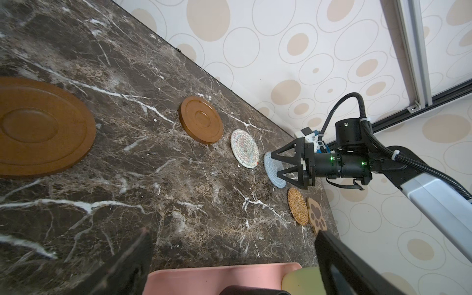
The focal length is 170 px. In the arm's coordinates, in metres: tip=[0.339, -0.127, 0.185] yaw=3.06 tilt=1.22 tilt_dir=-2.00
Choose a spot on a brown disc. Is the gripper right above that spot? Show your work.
Brown disc: pixel (48, 130)
Spot straight below the gripper: (132, 261)
Offset right in the picture ~ -0.128 m
Offset up in the picture ~ 0.115 m
Picture right, in the arm's axes = (cos(yaw), sin(yaw)) = (cos(3.06), sin(3.06)) = (-0.997, 0.082)
Picture up, in the arm's axes = (-sin(yaw), cos(yaw)) = (-0.082, -0.997)
Move = offset right * picture right + offset up * picture up = -0.128 * (-0.997, 0.082) + 0.115 * (-0.082, -0.997) = (0.118, -0.125) m
New position = tip + move = (0.339, -0.127) + (0.118, -0.125) = (0.457, -0.252) m
Distance to move = sqrt(0.118**2 + (-0.125)**2) = 0.172 m
Lined up (within 0.02 m)? 0.172 >= 0.02, so no
